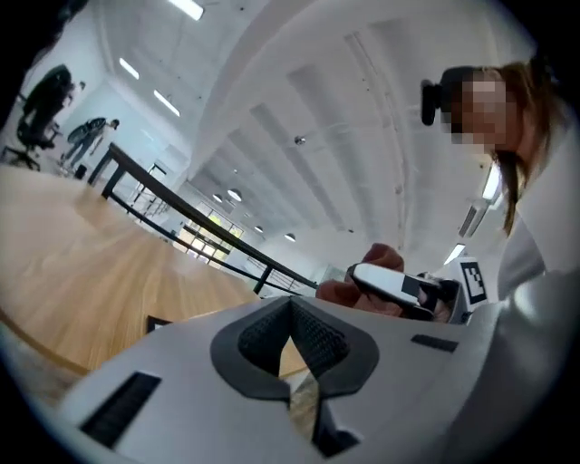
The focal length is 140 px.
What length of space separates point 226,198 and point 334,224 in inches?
232.22

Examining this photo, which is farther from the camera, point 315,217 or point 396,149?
point 315,217

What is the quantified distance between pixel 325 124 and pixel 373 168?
4.486 ft

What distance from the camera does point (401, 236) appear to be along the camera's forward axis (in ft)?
12.284

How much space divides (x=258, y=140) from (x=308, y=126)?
1803 millimetres

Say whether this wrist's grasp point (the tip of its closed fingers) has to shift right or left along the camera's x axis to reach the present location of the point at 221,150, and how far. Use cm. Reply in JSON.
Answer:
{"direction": "left", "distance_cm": 272.0}

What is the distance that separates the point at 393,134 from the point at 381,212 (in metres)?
2.382

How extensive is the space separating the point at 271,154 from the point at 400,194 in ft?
12.044

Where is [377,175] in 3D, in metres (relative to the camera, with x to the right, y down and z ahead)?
(1.980, -1.228, 2.655)

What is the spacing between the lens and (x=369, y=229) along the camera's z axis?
463.8cm

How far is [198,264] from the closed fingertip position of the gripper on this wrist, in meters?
0.862

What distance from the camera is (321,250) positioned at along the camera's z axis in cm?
653.1

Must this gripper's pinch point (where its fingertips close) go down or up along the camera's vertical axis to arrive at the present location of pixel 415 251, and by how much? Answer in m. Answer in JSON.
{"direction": "down", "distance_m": 0.711}

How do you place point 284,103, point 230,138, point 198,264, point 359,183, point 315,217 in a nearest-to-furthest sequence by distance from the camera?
1. point 198,264
2. point 284,103
3. point 359,183
4. point 230,138
5. point 315,217

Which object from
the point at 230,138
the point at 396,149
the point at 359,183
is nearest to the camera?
the point at 396,149

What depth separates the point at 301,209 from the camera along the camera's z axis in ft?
19.334

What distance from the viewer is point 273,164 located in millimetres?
4289

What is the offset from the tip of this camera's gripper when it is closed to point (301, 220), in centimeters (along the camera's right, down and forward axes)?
(58.8, -51.0, 648.2)

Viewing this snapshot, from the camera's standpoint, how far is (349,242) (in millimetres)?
5746

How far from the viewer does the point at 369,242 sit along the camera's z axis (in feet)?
17.139

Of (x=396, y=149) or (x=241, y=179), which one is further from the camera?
(x=241, y=179)

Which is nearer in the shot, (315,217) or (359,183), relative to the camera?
(359,183)

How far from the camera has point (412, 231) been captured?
3264 millimetres

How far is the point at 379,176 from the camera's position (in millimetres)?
2640

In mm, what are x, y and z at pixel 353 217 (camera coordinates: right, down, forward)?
(2292, -462, 4584)

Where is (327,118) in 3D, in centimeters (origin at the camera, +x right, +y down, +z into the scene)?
(74.6, -216.3, 217.6)

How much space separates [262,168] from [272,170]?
0.425 metres
